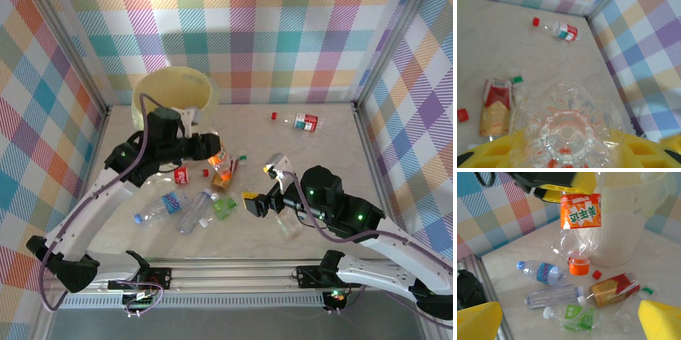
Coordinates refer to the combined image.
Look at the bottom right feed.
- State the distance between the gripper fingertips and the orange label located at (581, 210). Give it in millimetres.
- 121 mm.
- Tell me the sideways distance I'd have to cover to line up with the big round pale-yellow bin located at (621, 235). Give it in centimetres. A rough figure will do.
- Probably 16 cm right.
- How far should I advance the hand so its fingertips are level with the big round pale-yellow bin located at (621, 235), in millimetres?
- About 327 mm along the axis.
